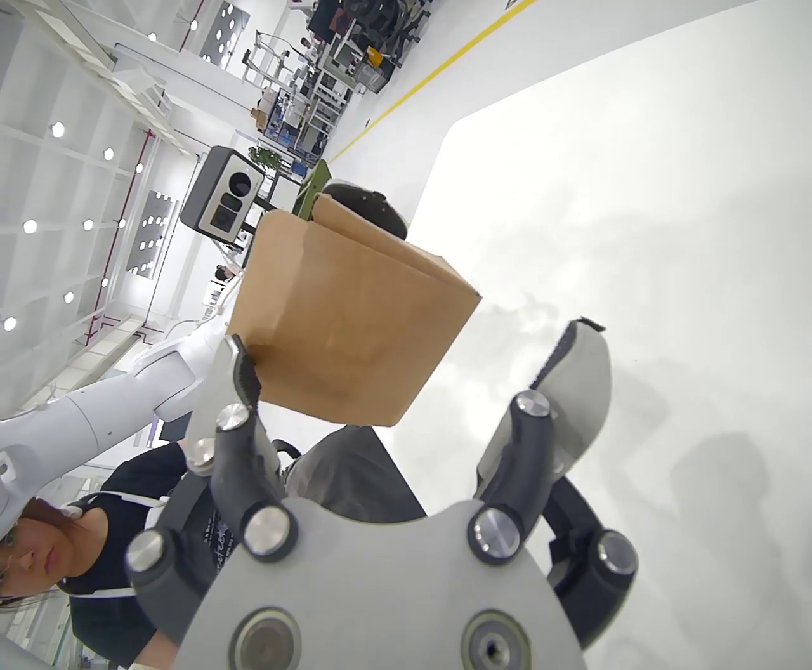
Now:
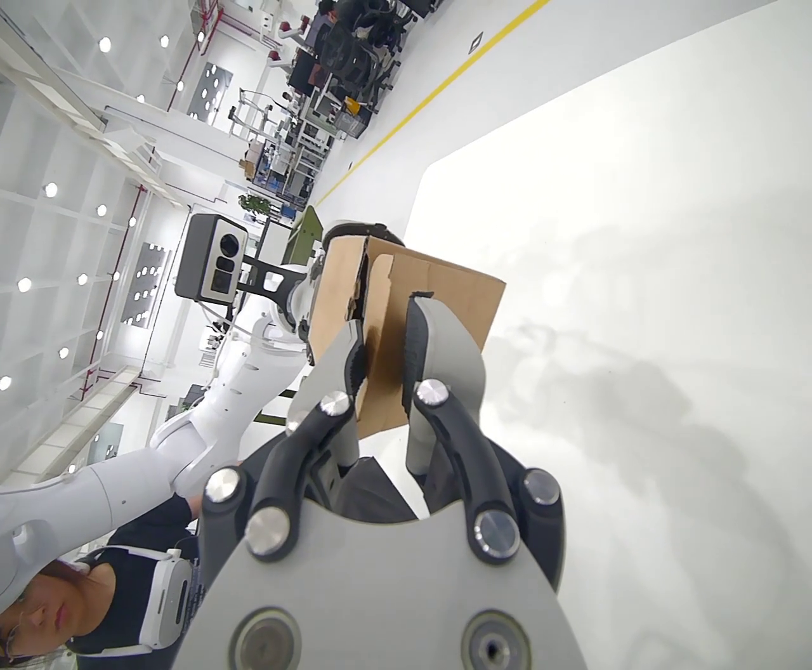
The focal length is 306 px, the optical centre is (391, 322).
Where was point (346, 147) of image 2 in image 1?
[365, 102]
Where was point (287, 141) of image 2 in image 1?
[302, 91]
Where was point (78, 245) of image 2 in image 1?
[85, 189]
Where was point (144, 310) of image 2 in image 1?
[150, 260]
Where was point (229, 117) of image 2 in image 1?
[244, 61]
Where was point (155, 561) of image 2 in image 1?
[147, 507]
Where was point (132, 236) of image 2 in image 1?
[138, 183]
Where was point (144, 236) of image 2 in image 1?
[151, 184]
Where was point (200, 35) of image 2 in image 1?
out of view
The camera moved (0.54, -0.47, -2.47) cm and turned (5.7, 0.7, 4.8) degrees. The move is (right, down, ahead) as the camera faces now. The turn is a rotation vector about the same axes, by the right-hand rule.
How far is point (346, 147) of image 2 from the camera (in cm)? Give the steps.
Match in image 1: (365, 102)
Lens distortion: small
Corrected for the turn = (365, 102) rotated by (-5.7, -0.7, -4.8) degrees = (347, 148)
Shift in x = 347 - 346 = 1 px, too small to triangulate
Depth ≈ 478.1 cm
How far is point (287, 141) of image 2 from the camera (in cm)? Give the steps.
Match in image 1: (302, 91)
Lens distortion: too large to triangulate
Depth ≈ 507.0 cm
